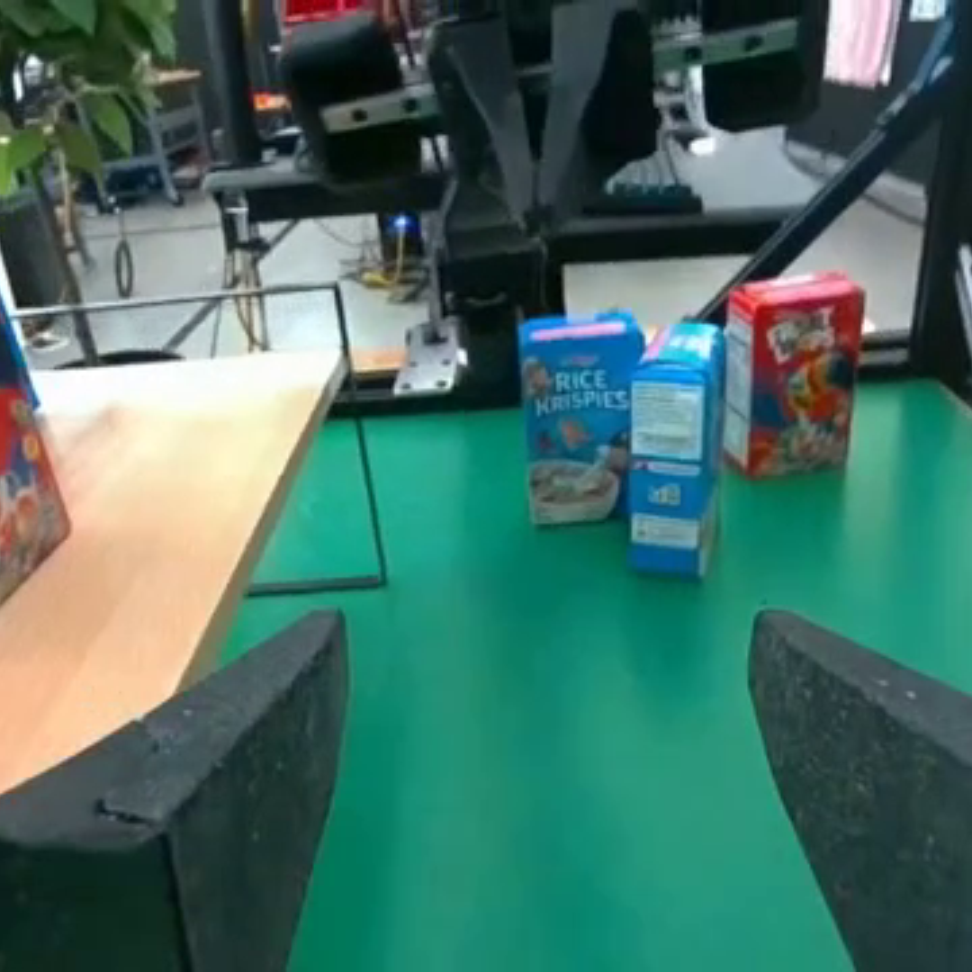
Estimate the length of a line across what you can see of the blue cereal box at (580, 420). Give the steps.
Real size ≈ 12.6 cm
Endpoints: (580, 319), (580, 522)
Apparent size = 522 - 319 = 203 px
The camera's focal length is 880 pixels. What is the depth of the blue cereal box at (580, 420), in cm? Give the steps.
Depth = focal length · real size / apparent size = 880 · 12.6 / 203 = 54.6 cm
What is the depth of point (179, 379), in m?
0.426
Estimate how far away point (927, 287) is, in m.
0.677
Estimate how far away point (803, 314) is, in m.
0.536
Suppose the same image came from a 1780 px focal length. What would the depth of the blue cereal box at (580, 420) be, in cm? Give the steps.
Depth = focal length · real size / apparent size = 1780 · 12.6 / 203 = 110.5 cm
